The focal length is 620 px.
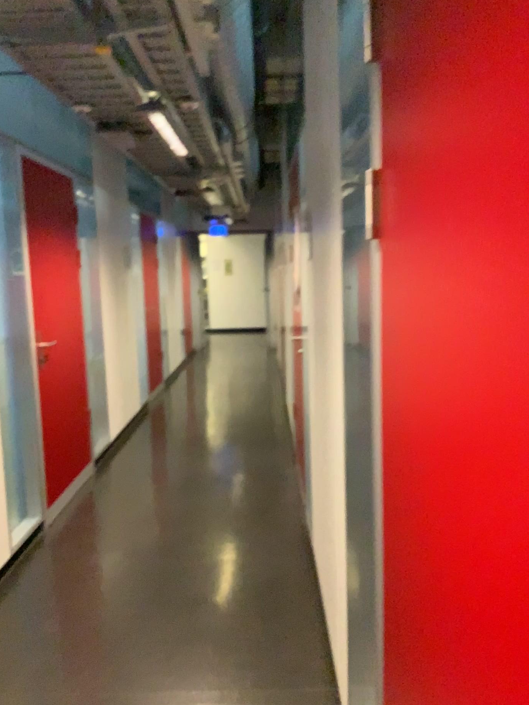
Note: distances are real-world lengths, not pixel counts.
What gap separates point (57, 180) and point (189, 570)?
249cm

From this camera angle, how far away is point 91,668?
7.50 feet

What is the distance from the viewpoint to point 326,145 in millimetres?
2044

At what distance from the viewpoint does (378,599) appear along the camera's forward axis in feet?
4.47

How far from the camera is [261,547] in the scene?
3.22m

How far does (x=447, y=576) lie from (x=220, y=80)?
311cm

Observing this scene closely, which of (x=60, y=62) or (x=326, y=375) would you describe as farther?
(x=60, y=62)

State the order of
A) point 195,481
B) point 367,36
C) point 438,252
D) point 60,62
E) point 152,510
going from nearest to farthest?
point 438,252, point 367,36, point 60,62, point 152,510, point 195,481

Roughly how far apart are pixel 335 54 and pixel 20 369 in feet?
7.71

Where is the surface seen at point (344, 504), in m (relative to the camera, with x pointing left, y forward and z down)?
(-0.23, 1.77, 0.43)

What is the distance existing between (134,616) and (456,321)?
2374mm

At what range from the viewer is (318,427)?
8.19ft

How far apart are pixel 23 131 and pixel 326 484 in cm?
237

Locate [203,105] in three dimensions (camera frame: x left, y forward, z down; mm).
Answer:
(363, 3675, -1475)

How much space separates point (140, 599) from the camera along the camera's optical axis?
277cm

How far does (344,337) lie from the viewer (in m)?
1.69

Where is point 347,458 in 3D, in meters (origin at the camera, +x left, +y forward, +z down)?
(-0.23, 1.74, 0.30)

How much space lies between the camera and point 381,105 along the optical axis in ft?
2.96

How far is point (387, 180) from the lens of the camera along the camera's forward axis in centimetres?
88

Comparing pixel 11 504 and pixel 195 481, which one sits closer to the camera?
pixel 11 504

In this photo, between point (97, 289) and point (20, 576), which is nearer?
point (20, 576)

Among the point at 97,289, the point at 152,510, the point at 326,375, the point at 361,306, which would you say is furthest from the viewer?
the point at 97,289

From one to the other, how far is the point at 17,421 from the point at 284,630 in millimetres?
1768
